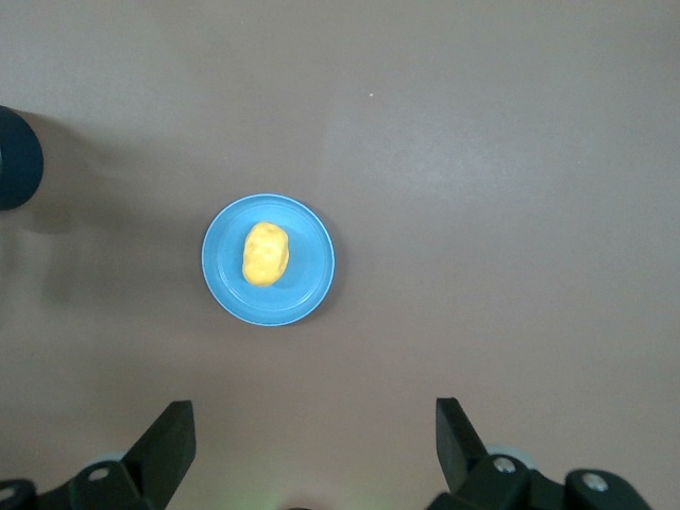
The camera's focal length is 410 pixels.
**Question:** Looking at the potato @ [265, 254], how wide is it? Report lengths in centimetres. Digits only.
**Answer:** 6.2

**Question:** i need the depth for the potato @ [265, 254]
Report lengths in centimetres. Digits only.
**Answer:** 57.1

